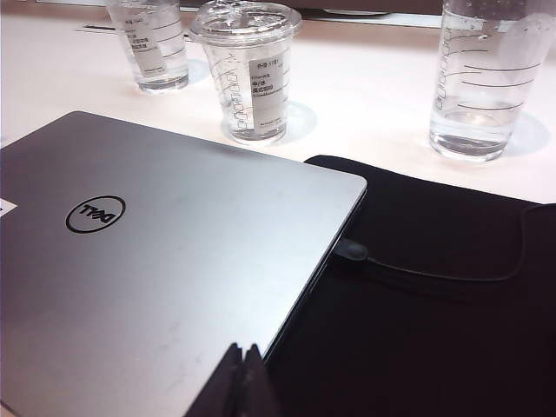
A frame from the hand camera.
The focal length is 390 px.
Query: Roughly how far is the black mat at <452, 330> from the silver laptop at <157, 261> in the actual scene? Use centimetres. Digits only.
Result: 17.0
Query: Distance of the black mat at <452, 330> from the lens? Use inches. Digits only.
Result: 8.3
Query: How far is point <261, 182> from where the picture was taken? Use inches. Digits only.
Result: 11.4
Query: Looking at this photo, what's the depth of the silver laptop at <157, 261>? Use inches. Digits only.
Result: 9.3
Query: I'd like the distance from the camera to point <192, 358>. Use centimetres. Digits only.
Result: 18.8
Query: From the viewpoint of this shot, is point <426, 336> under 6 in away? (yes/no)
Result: no
